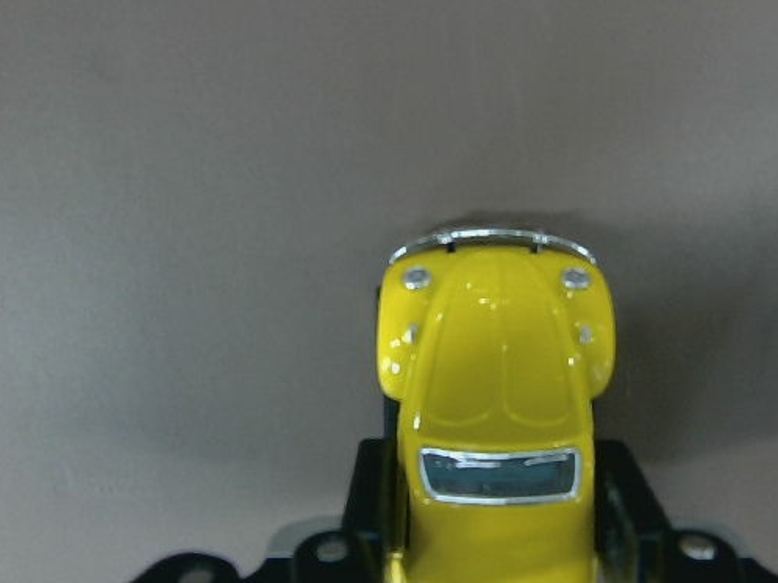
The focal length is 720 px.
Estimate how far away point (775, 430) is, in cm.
16.7
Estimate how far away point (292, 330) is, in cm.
16.3
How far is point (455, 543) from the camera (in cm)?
13.2
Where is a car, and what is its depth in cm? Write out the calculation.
Position in the image: (496, 333)
Opposite edges: (399, 411), (591, 411)
Span in the image = 591 − 399 = 192 px
Physical span ≈ 3.7 cm
Depth = focal length × physical span / span in the image = 720 × 3.7 / 192 = 13.9 cm
